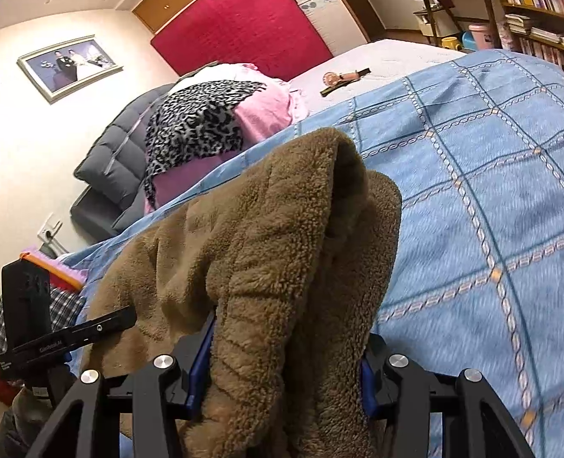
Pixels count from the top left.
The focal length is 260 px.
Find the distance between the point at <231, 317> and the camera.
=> roughly 0.083 m
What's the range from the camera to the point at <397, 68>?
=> roughly 1.078 m
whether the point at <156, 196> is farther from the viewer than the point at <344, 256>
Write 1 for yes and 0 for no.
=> 1
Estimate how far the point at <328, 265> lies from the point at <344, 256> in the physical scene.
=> roughly 0.010 m
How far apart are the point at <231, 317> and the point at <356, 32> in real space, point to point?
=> roughly 3.927 m
